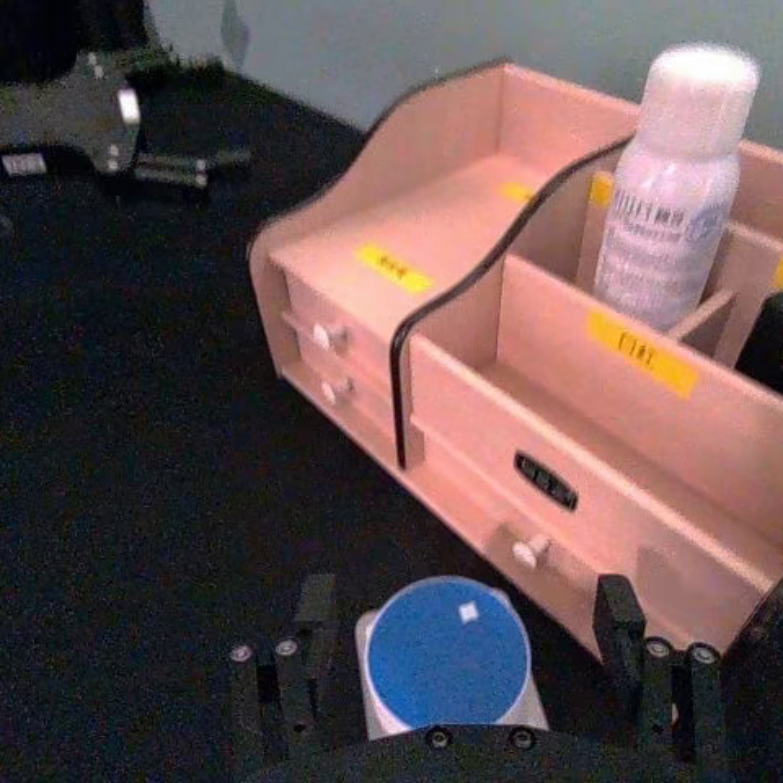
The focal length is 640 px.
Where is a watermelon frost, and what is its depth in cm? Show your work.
Location: (444, 666)
Endpoints: (357, 660), (530, 651)
Size in the image = √((530 - 357)² + (660 - 651)²) = 173 px
Actual size ≈ 5.6 cm
Depth = focal length × actual size / size in the image = 640 × 5.6 / 173 = 20.7 cm
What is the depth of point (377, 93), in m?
0.61
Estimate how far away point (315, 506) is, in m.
0.32
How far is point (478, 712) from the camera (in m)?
0.19
